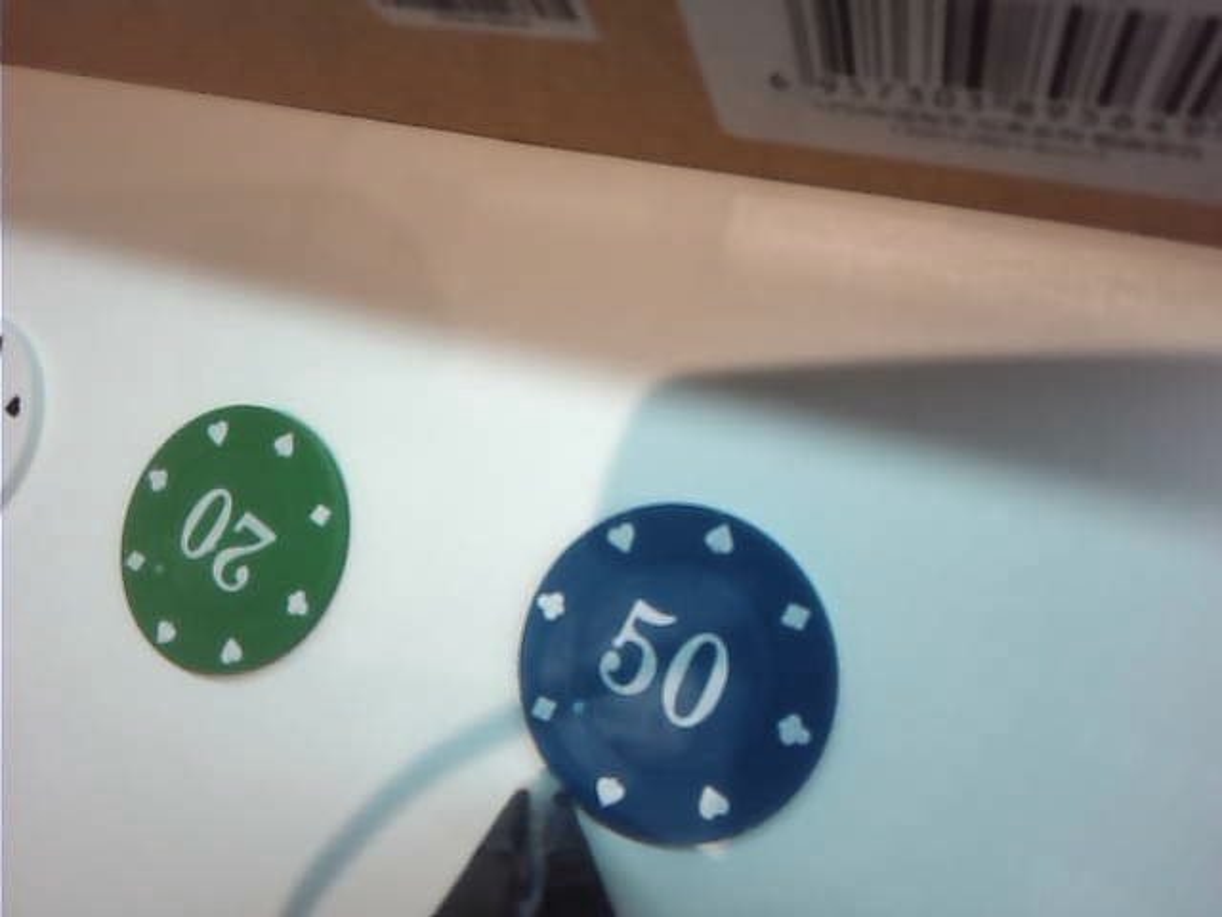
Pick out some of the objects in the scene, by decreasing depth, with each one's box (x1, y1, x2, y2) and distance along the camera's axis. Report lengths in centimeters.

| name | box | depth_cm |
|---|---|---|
| white poker chip | [0, 319, 44, 504] | 14.3 |
| green poker chip | [120, 405, 349, 674] | 12.5 |
| brown cardboard box | [4, 0, 1222, 245] | 9.8 |

